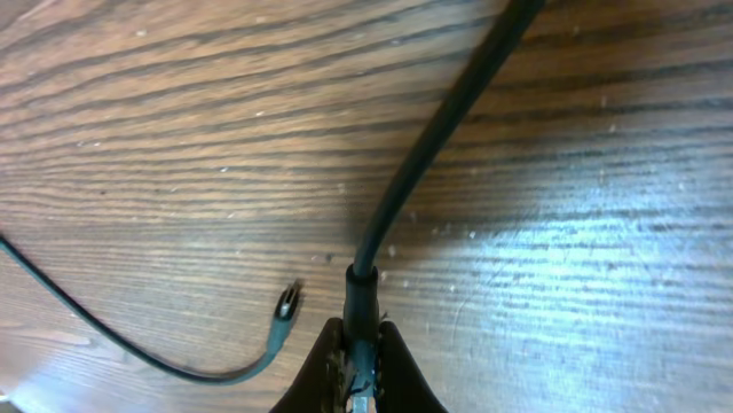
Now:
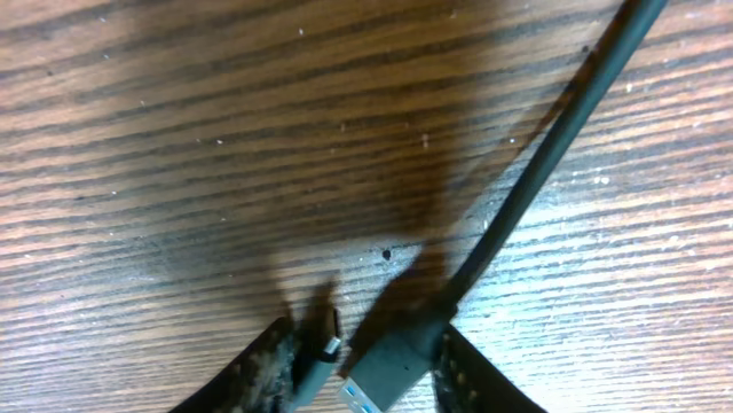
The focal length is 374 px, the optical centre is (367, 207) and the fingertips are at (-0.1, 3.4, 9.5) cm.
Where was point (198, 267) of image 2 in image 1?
[220, 243]
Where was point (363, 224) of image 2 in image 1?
[312, 234]
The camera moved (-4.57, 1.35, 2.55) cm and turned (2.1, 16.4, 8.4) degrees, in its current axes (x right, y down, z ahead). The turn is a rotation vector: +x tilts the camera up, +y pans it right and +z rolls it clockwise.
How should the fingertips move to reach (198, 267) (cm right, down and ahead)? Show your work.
Match in image 1: (220, 243)
Lens distortion: small
Corrected for the turn = (220, 243) rotated by (-2.1, -16.4, -8.4) degrees = (85, 298)
Shift in x = 85 - 198 = -113 px
Pixels from centre = 85 - 367 = -282 px
Depth = (focal length * move right - pixels from centre * move ahead) / shift = (374 * (-4.57) - (-282) * 2.55) / (-113) = (-1709.18 - (-719.1)) / (-113) = -990.08 / (-113) = 8.8 cm
Right of the camera = (x - centre x) * depth / focal length = (198 - 367) * 8.8 / 374 = -4.0 cm
Down from the camera = (y - centre y) * depth / focal length = (267 - 207) * 8.8 / 374 = 1.4 cm
Offset = (right, down, depth) - fingertips = (-4.0, 1.4, 8.8) - (-0.1, 3.4, 9.5) = (-3.9, -2.0, -0.7) cm
Is that point where the fingertips would close? no
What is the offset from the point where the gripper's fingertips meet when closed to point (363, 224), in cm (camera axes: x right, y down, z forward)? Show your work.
Match in image 1: (312, 234)
Lens distortion: small
Corrected for the turn = (312, 234) rotated by (-2.1, -16.4, -8.4) degrees = (201, 268)
Shift in x = 201 - 363 = -162 px
Pixels from centre = 201 - 367 = -166 px
Depth = (focal length * move right - pixels from centre * move ahead) / shift = (374 * (-4.57) - (-166) * 2.55) / (-162) = (-1709.18 - (-423.3)) / (-162) = -1285.88 / (-162) = 7.9 cm
Right of the camera = (x - centre x) * depth / focal length = (363 - 367) * 7.9 / 374 = -0.1 cm
Down from the camera = (y - centre y) * depth / focal length = (224 - 207) * 7.9 / 374 = 0.4 cm
Offset = (right, down, depth) - fingertips = (-0.1, 0.4, 7.9) - (-0.1, 3.4, 9.5) = (0.0, -3.0, -1.6) cm
Is that point where the fingertips would close? no
